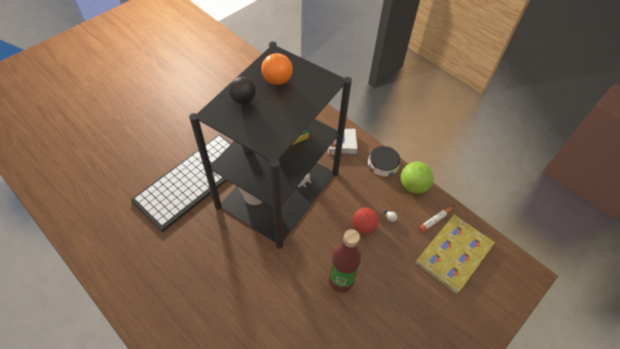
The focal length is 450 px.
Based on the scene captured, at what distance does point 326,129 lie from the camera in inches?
42.84

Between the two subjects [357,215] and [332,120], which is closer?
[357,215]

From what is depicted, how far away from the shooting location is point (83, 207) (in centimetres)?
114.8

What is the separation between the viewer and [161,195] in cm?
115.5

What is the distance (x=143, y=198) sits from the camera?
1149 millimetres

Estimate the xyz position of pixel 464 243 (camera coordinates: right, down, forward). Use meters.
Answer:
(0.381, 0.170, 1.107)

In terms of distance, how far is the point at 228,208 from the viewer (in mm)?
1154

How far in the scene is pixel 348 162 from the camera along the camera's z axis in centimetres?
125.3

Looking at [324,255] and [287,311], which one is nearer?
[287,311]

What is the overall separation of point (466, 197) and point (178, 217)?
1.457m

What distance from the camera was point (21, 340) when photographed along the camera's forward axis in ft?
5.582

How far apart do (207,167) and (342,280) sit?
38.7 centimetres

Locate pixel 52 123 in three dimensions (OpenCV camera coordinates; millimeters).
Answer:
(-743, -147, 1300)

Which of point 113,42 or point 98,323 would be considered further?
point 98,323

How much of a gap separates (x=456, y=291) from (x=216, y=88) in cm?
90.4

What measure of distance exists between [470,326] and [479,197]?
1.221m

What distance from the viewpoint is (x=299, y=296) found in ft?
3.394
